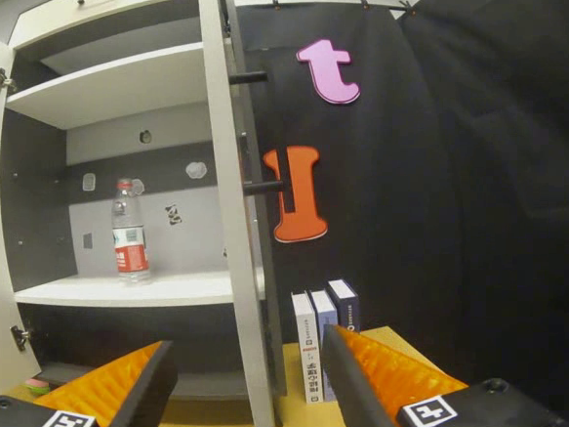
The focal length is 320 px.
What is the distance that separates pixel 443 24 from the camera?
0.810 meters

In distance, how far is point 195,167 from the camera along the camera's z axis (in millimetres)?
773

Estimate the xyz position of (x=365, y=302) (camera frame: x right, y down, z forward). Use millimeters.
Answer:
(272, 326, 962)

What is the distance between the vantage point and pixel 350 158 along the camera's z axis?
927mm

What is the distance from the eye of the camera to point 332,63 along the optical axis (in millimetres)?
920

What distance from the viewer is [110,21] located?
46.6 cm

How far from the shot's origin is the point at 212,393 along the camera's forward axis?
46.2 cm

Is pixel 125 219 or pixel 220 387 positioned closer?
pixel 220 387

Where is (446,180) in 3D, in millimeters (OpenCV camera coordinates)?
(557, -122, 959)

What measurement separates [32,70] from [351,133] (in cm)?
92.8

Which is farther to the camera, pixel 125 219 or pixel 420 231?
pixel 420 231

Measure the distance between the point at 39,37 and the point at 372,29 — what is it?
3.457ft

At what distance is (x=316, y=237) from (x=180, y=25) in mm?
747

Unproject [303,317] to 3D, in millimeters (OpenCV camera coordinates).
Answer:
(42, 234, 593)

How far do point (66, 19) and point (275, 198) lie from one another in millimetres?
773

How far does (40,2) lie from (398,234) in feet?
4.127

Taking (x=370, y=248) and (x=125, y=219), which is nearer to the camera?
(x=125, y=219)

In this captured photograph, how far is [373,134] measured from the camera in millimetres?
933

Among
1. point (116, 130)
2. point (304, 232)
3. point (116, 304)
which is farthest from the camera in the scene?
point (304, 232)

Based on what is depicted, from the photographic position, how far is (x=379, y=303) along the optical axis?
0.965 metres

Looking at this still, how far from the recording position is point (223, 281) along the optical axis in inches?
22.04

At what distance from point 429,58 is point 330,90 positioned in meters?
0.444

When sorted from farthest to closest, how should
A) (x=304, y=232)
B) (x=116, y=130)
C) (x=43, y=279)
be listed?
(x=304, y=232), (x=116, y=130), (x=43, y=279)
